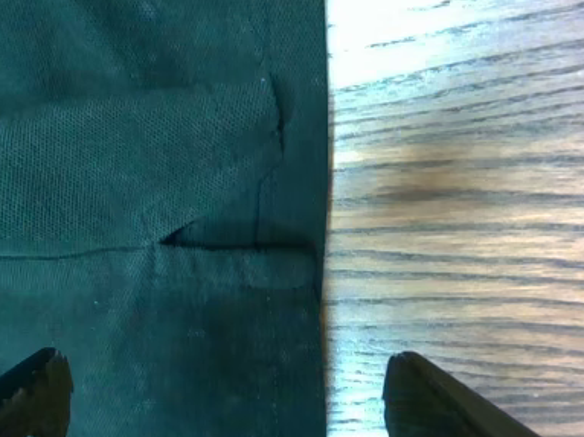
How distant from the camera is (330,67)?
13.8cm

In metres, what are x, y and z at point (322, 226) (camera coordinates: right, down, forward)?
(0.008, 0.002, 0.146)

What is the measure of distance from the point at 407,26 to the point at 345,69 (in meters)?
0.02

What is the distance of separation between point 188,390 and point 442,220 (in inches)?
3.71

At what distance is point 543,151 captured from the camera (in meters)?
0.14

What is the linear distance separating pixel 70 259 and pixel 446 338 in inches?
4.58

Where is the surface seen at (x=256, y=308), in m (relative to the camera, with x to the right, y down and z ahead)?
(-0.011, 0.027, 0.152)

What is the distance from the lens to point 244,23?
13.7 centimetres

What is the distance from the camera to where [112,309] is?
15.6 cm

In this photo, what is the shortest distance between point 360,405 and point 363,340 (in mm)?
21

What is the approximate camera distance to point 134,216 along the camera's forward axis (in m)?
0.14

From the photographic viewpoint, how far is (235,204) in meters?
0.15

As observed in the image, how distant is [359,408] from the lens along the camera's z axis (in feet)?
0.52

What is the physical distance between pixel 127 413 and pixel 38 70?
4.53 inches

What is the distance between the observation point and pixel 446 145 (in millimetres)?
139

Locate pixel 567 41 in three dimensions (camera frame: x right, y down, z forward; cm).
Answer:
(6.8, -4.4, 13.1)

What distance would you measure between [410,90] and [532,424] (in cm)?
10.0

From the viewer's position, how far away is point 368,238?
0.15 m
